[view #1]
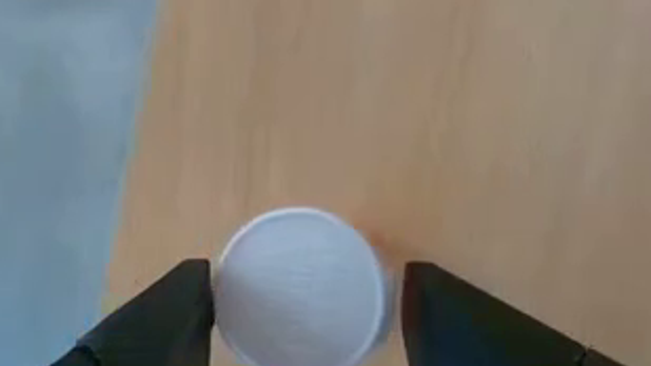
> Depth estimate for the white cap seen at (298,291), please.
approximately 3.9 inches
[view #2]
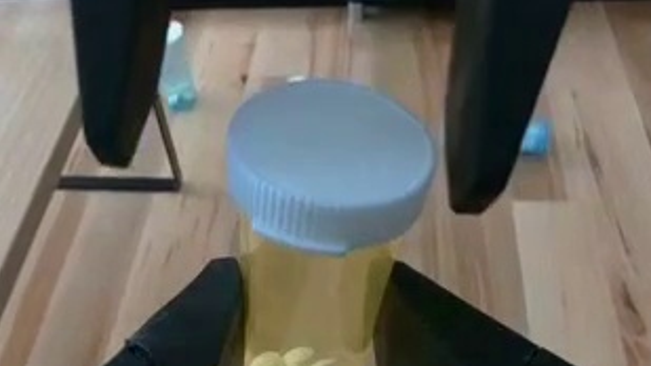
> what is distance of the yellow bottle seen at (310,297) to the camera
approximately 3.7 inches
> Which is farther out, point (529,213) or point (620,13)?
point (620,13)
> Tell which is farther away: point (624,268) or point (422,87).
point (422,87)
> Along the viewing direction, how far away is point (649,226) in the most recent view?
approximately 15.8 inches
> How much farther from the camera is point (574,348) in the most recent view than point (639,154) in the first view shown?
8.0 inches
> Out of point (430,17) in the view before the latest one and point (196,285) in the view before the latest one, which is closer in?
point (196,285) in the view before the latest one
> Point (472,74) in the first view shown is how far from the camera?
approximately 6.1 inches
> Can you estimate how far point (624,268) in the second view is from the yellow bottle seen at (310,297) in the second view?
approximately 13.1 inches
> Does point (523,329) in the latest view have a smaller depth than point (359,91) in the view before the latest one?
no
